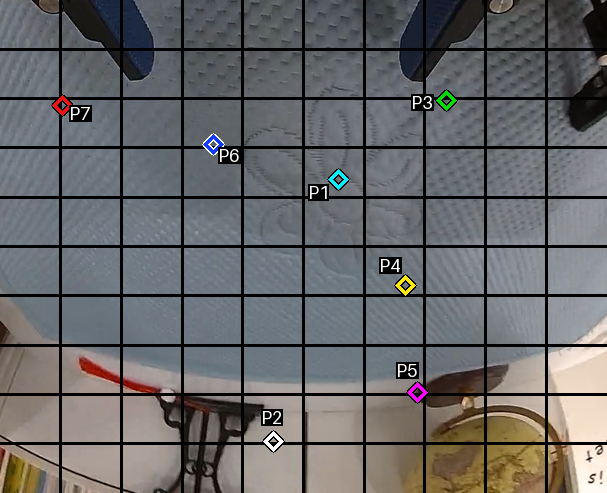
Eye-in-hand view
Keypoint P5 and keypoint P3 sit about 41.1 cm from each other.
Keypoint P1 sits 15.3 cm from the camera.
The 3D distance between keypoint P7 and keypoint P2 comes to 47.3 cm.
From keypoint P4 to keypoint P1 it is 9.9 cm.
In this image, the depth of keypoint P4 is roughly 21.7 cm.
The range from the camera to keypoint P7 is 11.8 cm.
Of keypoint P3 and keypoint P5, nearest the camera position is keypoint P3.
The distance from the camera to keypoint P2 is 43.7 cm.
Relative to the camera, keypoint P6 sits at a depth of 13.8 cm.
